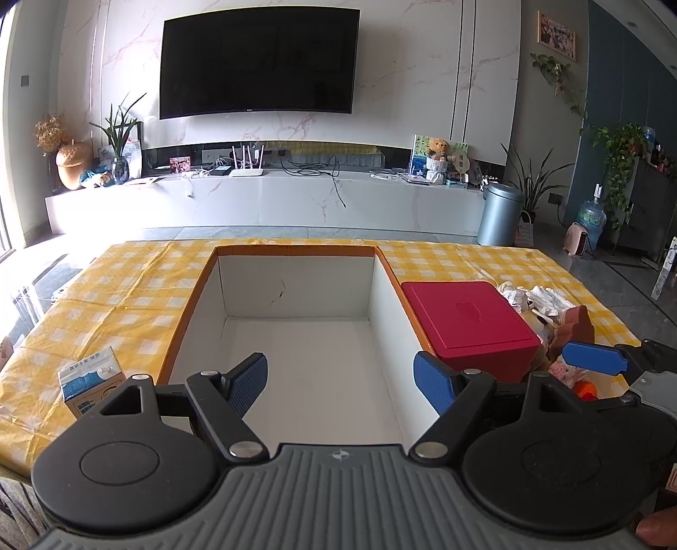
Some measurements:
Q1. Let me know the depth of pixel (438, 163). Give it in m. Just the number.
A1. 1.797

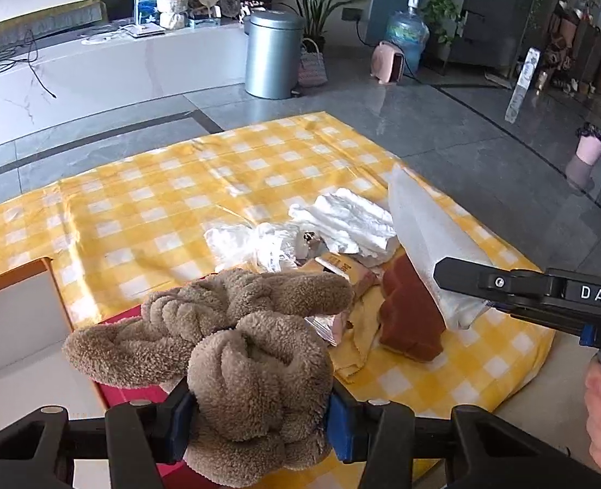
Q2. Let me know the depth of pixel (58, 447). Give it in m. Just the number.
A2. 0.066

